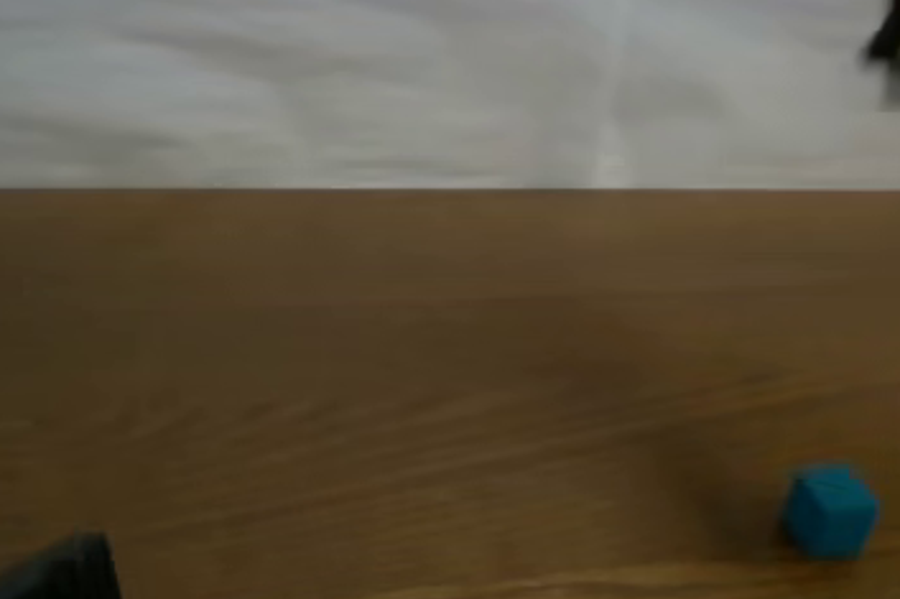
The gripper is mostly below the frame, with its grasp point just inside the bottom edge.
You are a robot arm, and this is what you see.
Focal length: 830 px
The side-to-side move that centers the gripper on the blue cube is 12.3 cm right.
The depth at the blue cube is 34.1 cm.
